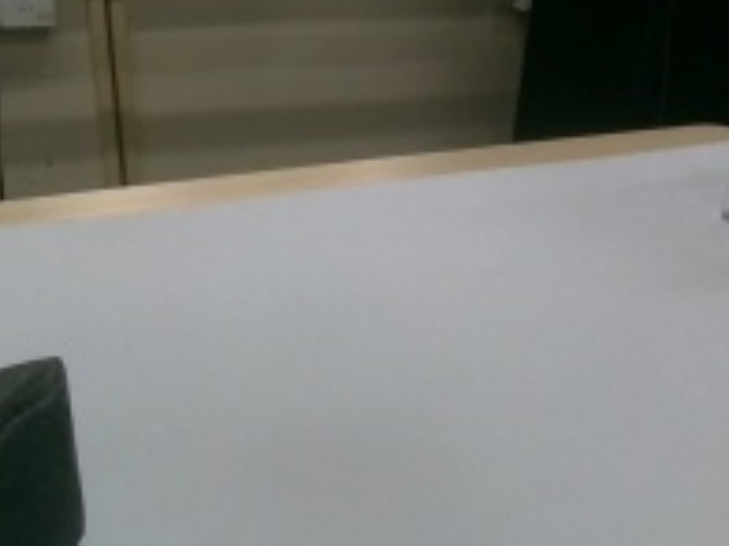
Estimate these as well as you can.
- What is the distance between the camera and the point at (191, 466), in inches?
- approx. 9.7 in
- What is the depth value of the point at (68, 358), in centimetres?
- approx. 30.0 cm
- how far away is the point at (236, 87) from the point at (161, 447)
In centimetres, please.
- approx. 144.4 cm
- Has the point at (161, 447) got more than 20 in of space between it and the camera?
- nope
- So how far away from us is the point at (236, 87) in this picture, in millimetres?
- approx. 1623 mm
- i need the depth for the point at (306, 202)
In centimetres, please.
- approx. 45.8 cm
